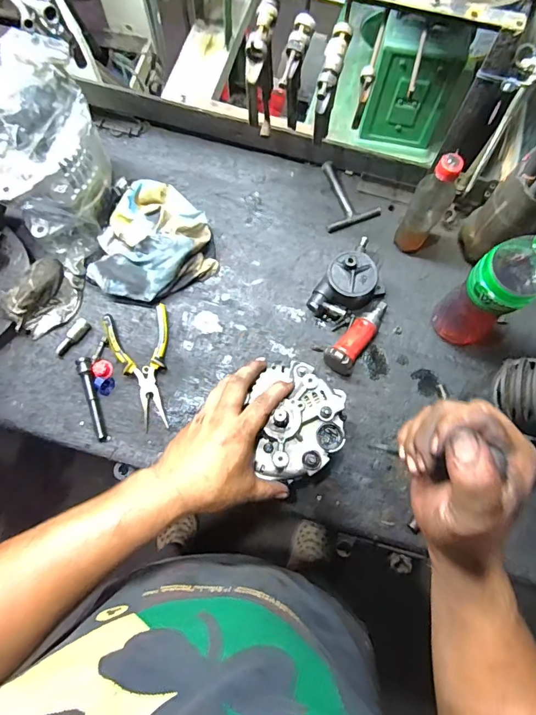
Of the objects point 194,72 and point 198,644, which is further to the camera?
point 194,72

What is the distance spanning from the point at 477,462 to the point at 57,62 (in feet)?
2.284

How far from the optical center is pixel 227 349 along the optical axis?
70.9cm

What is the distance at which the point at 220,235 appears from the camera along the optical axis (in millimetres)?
767

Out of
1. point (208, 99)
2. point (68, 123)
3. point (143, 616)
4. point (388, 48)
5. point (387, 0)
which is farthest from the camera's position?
point (208, 99)

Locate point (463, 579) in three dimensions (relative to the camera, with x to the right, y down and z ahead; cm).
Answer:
(14.3, 16.3, 32.4)

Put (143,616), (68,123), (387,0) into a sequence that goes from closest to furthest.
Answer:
(143,616) → (387,0) → (68,123)

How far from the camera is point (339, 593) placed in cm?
141.6

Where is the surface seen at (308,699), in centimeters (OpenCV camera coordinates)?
(2.6, 22.0, 28.4)

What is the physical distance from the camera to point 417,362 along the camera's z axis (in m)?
0.699

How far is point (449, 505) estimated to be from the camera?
28.6 centimetres

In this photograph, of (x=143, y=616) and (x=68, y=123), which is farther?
(x=68, y=123)

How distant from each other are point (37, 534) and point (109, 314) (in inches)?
15.33

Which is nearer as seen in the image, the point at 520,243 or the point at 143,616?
the point at 143,616

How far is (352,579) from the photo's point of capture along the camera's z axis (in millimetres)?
1420

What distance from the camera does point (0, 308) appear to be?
2.212ft

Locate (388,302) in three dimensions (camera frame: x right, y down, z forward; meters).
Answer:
(0.198, -0.090, 0.726)

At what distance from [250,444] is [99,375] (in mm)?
335

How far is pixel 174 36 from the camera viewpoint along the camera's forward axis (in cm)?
99.4

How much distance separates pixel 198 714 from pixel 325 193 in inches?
29.16

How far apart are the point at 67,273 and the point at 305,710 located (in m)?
0.660

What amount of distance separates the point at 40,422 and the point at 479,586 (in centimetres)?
61.6

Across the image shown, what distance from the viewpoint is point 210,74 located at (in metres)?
0.947
